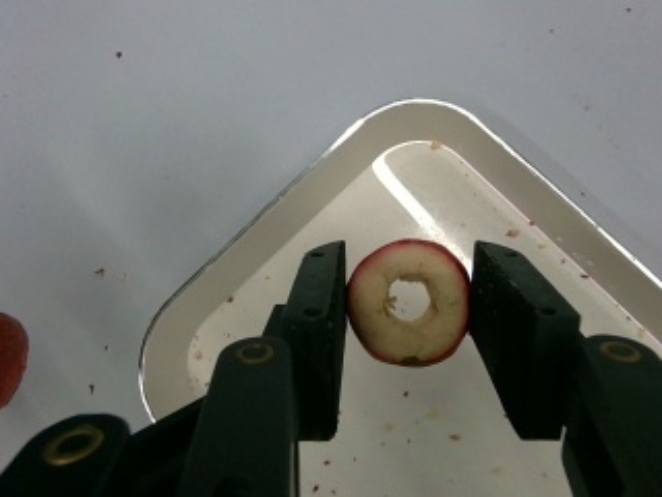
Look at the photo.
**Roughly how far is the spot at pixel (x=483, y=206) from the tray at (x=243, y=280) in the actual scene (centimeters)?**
9.4 cm

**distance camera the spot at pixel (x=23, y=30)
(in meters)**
0.235 m

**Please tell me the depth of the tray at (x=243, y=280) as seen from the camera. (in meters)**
0.176 m

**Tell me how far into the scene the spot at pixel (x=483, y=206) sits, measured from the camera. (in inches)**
6.2 in

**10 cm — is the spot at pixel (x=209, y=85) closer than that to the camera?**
Nope

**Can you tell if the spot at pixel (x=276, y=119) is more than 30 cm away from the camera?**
Nope

